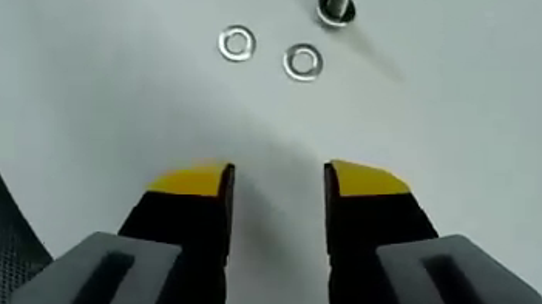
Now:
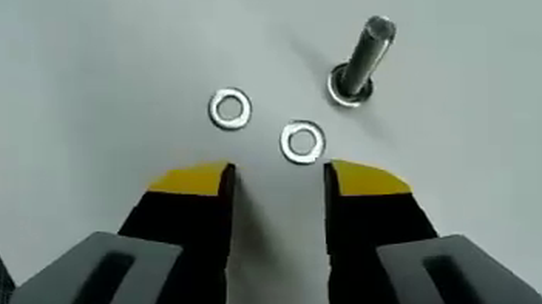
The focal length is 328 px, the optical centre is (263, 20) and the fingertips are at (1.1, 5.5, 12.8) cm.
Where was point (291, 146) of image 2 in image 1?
[293, 67]
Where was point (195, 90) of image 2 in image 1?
[202, 35]
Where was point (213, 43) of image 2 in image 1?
out of view
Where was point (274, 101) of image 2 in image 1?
[273, 32]
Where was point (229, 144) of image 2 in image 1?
[237, 75]
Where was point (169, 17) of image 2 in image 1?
out of view
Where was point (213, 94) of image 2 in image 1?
[221, 32]
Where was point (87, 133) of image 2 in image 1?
[107, 91]
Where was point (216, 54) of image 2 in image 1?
[216, 2]
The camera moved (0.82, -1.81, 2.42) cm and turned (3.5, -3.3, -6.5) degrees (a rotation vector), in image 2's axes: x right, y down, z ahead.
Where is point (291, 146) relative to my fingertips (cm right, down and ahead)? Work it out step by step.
Match in image 1: (293, 67)
Lens distortion: too large to triangulate
Depth ~ 13.1 cm
Right of the camera ~ 1.2 cm
Down from the camera ~ 5.3 cm
From the fingertips = (right, down, depth) - fingertips = (1.2, 5.3, 13.1) - (1.1, 5.5, 12.8) = (0.1, -0.2, 0.3) cm
Between the fingers? yes
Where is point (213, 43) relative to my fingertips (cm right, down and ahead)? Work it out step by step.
Match in image 1: out of view, so can't triangulate
Depth ~ 15.6 cm
Right of the camera = (x - centre x) * depth / focal length = (213 - 263) * 15.6 / 328 = -2.4 cm
Down from the camera = (y - centre y) * depth / focal length = (43 - 20) * 15.6 / 328 = 1.1 cm
From the fingertips = (right, down, depth) - fingertips = (-2.4, 1.1, 15.6) - (1.1, 5.5, 12.8) = (-3.5, -4.4, 2.8) cm
Between the fingers? no
